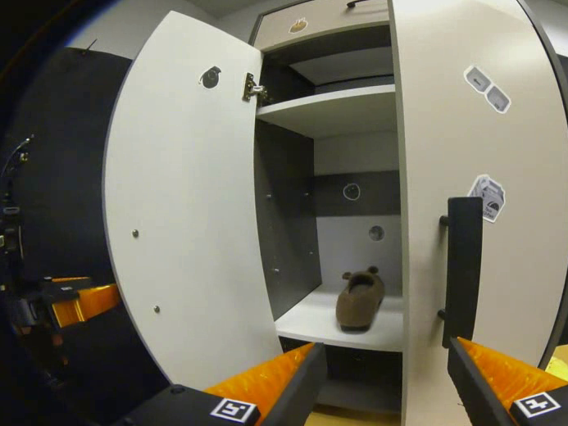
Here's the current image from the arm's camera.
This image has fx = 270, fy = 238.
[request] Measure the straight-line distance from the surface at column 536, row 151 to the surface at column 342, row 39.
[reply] Best guess: 39.2 cm.
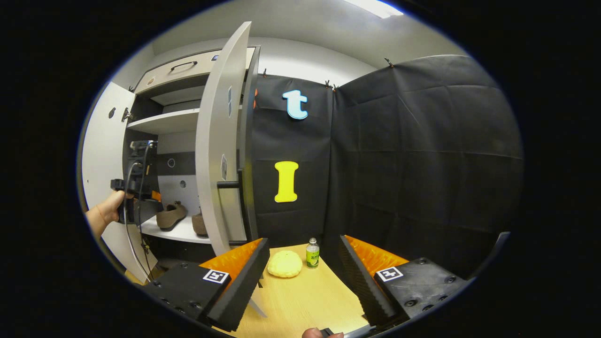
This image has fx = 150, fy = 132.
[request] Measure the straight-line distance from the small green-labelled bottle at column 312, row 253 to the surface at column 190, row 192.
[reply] Best guess: 68.0 cm.
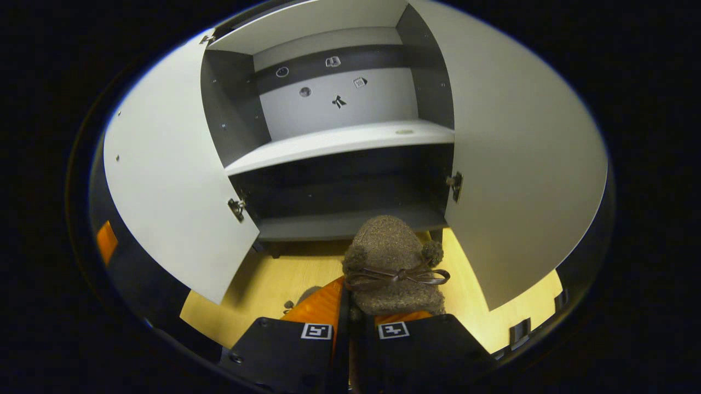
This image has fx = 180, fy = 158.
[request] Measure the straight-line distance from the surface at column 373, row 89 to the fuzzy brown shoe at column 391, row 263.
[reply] Best guess: 54.2 cm.
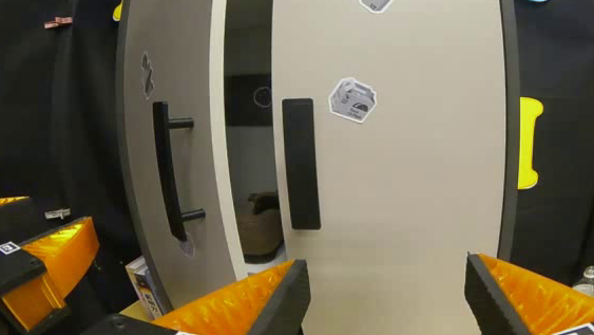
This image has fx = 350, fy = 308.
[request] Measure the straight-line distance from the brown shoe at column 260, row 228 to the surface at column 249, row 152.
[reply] Best guess: 28.4 cm.
